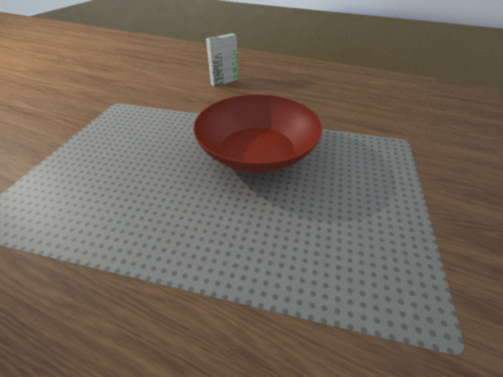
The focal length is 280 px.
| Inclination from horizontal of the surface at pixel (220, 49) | 90° |
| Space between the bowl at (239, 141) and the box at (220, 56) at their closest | 10.9 centimetres |
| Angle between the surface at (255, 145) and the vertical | 90° |
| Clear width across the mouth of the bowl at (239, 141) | 12.4 centimetres |
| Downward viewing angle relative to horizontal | 44° |
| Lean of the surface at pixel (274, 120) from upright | 47° |
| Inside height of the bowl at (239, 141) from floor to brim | 3.0 centimetres |
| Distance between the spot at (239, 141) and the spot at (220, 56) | 16.5 centimetres |
